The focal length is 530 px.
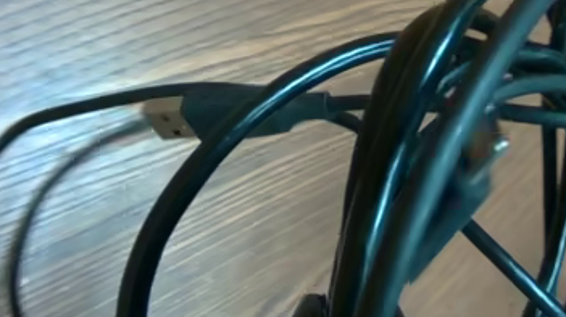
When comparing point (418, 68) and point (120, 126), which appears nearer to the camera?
point (418, 68)

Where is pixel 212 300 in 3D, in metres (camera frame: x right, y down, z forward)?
(-0.041, 0.085, 0.330)

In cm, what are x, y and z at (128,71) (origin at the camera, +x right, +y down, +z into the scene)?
(-9.1, -5.3, 32.9)

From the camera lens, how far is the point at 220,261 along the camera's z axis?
33.6cm

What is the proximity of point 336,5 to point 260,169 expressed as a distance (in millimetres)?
149

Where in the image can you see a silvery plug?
[173, 115]

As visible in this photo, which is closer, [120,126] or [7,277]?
[7,277]

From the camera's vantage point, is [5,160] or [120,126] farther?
[120,126]

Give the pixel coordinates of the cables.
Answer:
(487, 139)

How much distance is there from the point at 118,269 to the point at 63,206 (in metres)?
0.045

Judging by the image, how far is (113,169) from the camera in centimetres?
31.7

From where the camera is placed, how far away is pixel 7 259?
0.288 m

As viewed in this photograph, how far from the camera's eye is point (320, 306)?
0.087m

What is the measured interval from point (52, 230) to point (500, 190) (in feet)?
1.172

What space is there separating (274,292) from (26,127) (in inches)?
6.84

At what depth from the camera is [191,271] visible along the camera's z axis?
0.327 metres

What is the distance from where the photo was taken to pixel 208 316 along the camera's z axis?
1.075 ft

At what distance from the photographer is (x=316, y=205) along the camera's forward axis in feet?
1.220

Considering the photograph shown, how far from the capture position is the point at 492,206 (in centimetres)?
45.1
